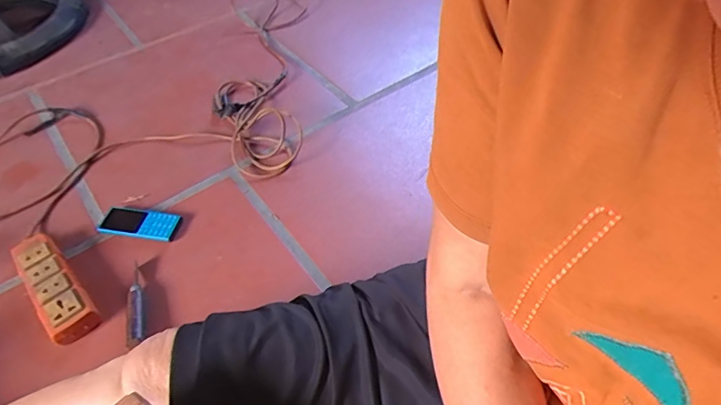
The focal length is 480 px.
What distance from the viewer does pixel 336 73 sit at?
1.067 meters

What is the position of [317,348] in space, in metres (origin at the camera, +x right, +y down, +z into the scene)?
(-0.041, 0.139, 0.453)

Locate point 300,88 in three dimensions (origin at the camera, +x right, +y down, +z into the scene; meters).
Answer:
(-0.129, -0.245, 1.025)

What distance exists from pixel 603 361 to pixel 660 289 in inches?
2.90

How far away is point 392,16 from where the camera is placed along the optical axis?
121.5 centimetres

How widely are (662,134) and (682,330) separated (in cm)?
9.8

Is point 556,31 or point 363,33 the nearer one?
point 556,31

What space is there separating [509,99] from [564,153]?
1.35 inches

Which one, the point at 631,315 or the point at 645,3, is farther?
the point at 631,315

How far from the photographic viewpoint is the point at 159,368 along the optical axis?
0.458 m

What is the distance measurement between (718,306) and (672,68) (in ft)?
0.349

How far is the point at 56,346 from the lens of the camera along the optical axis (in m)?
0.659

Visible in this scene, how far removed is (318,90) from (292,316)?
0.646m

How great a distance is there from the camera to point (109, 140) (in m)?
0.932

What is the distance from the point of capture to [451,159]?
0.282 m

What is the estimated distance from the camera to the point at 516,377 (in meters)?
0.318

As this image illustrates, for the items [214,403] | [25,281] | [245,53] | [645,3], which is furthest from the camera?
[245,53]

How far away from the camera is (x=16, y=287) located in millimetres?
729

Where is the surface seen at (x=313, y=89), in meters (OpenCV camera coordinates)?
(-0.100, -0.243, 1.025)

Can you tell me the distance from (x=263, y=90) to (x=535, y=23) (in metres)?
0.888

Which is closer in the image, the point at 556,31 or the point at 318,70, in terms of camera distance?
the point at 556,31

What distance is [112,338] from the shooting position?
0.668 meters

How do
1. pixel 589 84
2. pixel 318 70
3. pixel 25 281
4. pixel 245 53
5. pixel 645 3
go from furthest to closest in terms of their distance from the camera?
pixel 245 53, pixel 318 70, pixel 25 281, pixel 589 84, pixel 645 3
